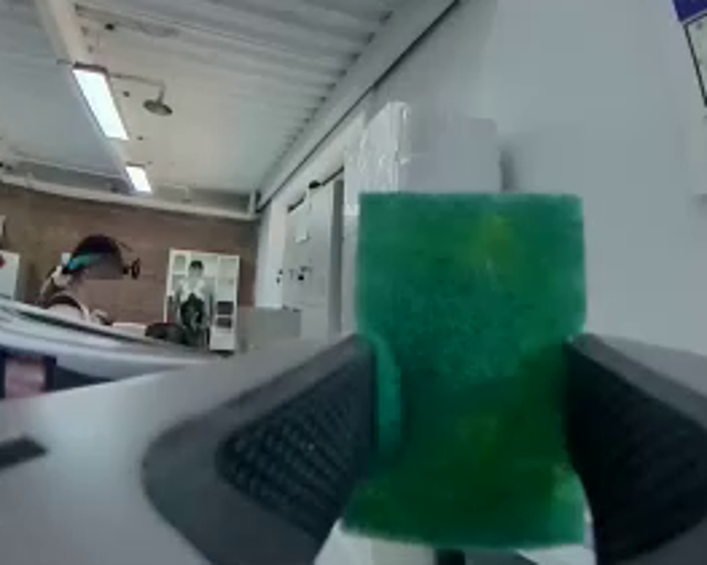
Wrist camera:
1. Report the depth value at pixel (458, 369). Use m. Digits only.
0.111
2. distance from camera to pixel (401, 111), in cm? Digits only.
103.0
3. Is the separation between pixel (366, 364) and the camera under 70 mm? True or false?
False.
